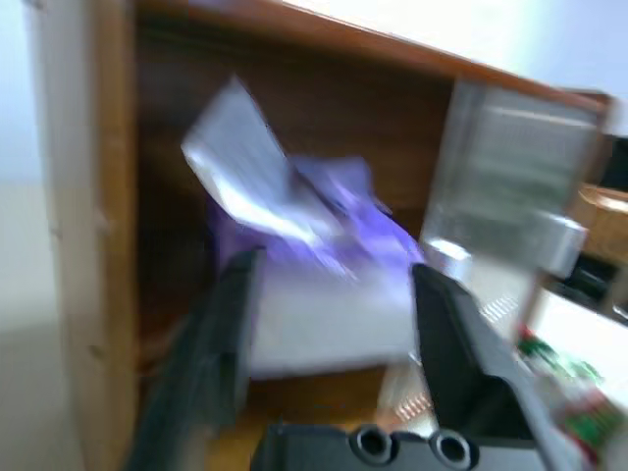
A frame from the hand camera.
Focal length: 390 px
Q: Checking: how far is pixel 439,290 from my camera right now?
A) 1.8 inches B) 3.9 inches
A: B) 3.9 inches
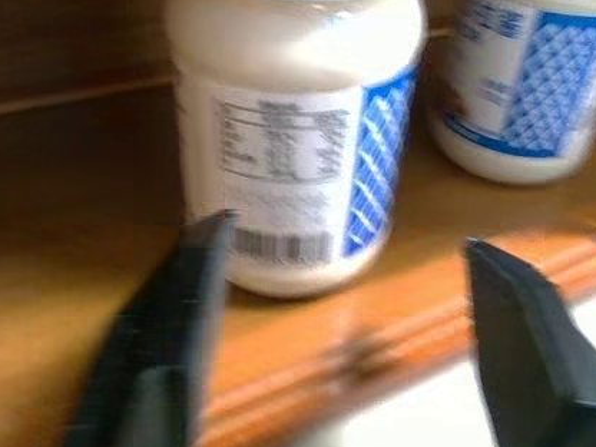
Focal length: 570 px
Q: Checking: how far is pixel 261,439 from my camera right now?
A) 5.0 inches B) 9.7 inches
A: A) 5.0 inches
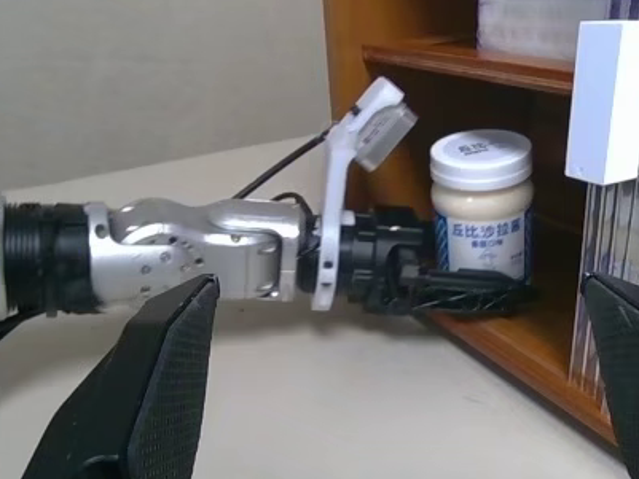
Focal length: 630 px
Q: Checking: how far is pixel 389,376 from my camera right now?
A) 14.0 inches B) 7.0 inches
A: A) 14.0 inches
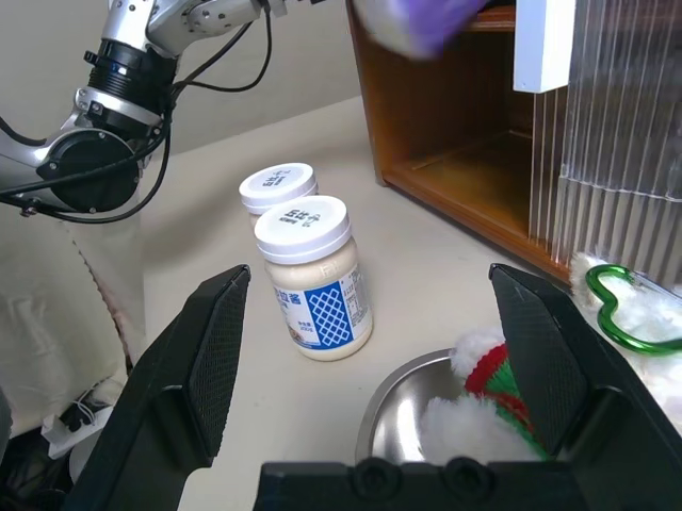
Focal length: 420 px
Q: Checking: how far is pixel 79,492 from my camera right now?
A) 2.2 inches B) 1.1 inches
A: A) 2.2 inches
